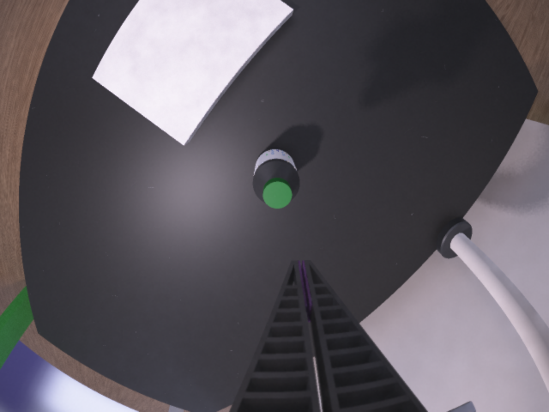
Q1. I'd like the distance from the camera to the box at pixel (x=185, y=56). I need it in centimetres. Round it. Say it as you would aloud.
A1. twenty-six centimetres

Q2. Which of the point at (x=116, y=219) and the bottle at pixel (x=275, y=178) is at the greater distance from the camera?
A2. the point at (x=116, y=219)

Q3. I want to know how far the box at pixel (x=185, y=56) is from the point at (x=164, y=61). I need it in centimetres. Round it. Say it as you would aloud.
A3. three centimetres

